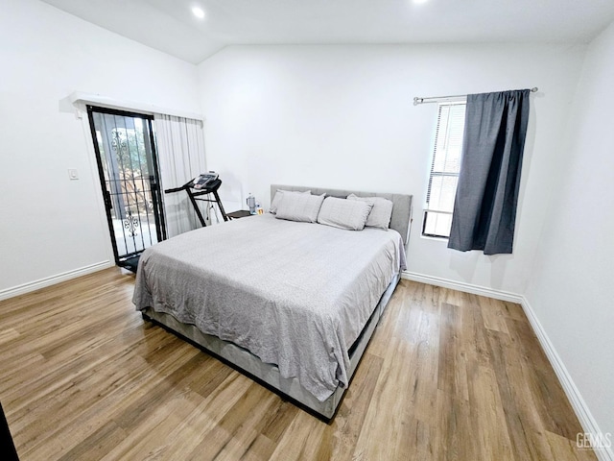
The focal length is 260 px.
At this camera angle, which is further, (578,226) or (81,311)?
(81,311)

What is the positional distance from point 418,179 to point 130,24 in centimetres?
377

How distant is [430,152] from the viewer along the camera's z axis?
2.83 meters

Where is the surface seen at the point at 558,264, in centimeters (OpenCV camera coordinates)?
(203, 27, 209)

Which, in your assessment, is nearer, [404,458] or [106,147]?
[404,458]

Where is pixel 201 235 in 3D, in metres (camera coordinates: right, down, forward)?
(-0.97, 0.05, 2.41)

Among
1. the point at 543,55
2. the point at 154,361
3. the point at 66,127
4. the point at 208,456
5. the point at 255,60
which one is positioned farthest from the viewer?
the point at 255,60

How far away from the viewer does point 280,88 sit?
11.5 ft

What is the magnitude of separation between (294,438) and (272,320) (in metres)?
0.62

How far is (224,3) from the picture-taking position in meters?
2.48

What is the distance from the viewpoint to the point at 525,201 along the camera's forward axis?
2.55 meters

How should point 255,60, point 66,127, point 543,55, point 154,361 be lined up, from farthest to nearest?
1. point 255,60
2. point 66,127
3. point 543,55
4. point 154,361

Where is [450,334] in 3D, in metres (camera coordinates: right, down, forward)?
(1.23, 0.89, 2.22)

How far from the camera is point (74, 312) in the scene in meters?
2.42

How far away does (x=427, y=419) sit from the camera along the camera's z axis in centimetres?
149

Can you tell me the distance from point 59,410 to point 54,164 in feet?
8.28

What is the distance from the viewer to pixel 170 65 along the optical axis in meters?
3.74

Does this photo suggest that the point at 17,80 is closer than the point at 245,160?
Yes

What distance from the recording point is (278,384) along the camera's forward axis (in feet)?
5.18

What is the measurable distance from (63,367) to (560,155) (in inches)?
171

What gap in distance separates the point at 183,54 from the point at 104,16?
41.1 inches

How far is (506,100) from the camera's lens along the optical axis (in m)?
2.38

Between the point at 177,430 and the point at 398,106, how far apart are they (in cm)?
335
